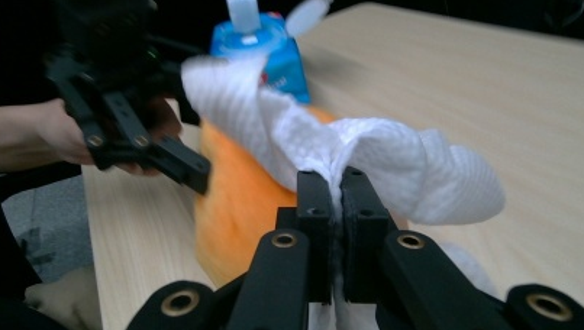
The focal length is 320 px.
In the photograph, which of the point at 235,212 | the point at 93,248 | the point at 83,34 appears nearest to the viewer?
the point at 235,212

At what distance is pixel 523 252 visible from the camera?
0.671 ft

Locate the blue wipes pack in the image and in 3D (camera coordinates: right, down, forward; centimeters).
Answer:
(271, 47), at (-2.4, -13.8, 37.0)

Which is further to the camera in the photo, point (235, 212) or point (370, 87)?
point (370, 87)

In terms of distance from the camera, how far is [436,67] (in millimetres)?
413

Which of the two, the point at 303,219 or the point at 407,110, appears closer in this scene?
the point at 303,219

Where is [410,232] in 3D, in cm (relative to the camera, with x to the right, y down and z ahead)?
(2.8, 1.6, 7.3)

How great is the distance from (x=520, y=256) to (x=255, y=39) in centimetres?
35.5

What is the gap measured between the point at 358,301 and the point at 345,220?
2.0cm

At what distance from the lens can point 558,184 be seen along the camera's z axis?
0.24 meters

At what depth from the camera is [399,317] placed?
0.06 meters

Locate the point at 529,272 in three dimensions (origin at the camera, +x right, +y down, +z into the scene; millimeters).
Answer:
(150, 68, 194)

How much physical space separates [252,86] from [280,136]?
2.0cm

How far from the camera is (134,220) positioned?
286mm

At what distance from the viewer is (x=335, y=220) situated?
88 mm

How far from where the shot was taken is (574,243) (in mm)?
203

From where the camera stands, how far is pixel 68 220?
1.29 meters
